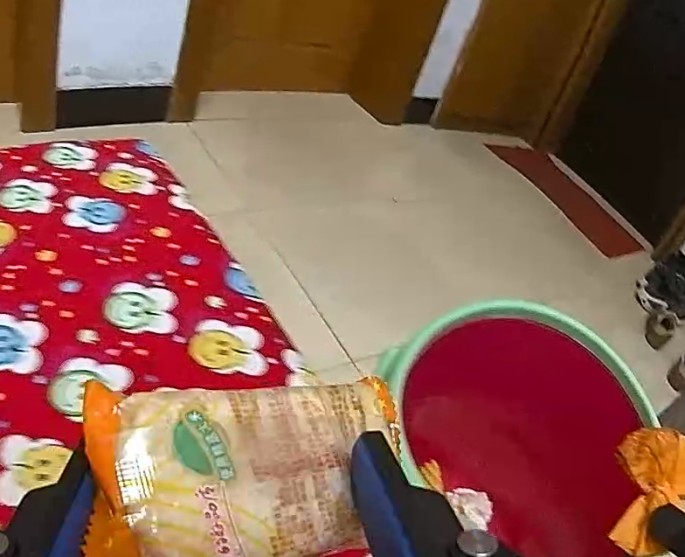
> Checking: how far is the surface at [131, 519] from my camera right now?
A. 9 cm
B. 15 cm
A
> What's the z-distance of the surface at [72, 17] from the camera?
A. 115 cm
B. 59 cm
A
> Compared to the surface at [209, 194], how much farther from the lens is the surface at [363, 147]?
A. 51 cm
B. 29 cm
A
